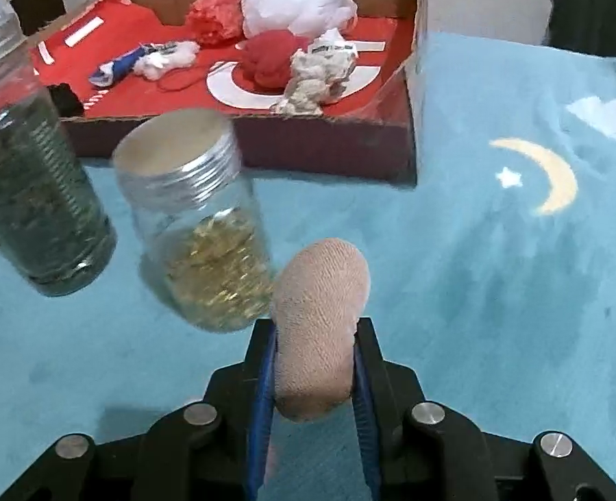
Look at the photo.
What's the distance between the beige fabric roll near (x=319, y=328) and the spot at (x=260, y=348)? 16 mm
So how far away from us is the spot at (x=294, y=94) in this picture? 220 mm
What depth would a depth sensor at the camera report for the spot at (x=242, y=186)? 135 mm
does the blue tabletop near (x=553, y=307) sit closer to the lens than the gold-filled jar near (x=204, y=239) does No
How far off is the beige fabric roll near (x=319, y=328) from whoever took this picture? 104 mm
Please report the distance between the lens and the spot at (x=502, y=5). 996 mm
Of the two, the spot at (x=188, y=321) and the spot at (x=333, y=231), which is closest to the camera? The spot at (x=188, y=321)
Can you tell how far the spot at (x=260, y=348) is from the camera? 103 mm
